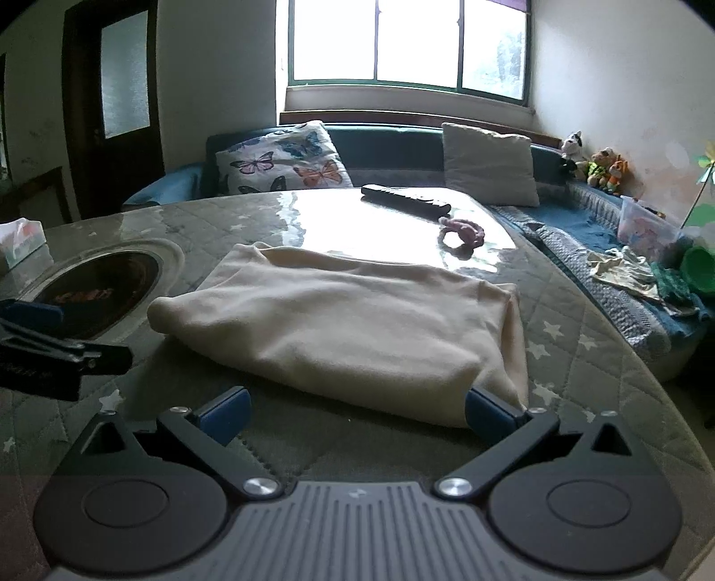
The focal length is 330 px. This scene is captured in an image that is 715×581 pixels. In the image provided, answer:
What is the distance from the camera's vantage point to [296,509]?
0.167 ft

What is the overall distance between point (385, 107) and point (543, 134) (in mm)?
1341

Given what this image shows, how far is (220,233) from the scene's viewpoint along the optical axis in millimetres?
435

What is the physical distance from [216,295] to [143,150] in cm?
236.0

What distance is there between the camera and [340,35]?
6.433ft

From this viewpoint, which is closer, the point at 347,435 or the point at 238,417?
the point at 238,417

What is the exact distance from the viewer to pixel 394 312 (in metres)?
0.245

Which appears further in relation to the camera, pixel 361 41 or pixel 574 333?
pixel 361 41

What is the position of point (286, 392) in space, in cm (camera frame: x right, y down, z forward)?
(-4.6, 5.4, 20.8)

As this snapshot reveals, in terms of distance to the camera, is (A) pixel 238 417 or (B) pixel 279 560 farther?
(A) pixel 238 417

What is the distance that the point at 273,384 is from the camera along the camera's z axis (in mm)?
213

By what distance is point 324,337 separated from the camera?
22.0 centimetres

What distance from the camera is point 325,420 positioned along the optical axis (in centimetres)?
19.1

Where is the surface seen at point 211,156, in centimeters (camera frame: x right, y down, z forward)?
(-83.2, -87.3, 162.2)

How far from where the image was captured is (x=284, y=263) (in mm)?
307

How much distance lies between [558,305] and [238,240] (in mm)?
392

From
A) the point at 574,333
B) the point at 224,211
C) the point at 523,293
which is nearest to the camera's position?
the point at 574,333

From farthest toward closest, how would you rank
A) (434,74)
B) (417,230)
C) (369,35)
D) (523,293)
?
(434,74)
(369,35)
(417,230)
(523,293)

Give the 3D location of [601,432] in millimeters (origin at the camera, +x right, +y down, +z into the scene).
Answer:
(64, 32, 65)

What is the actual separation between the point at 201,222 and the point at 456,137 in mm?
1665

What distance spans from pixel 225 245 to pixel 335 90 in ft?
7.668

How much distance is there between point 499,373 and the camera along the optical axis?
18.4 cm

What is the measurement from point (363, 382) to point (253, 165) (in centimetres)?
154.6
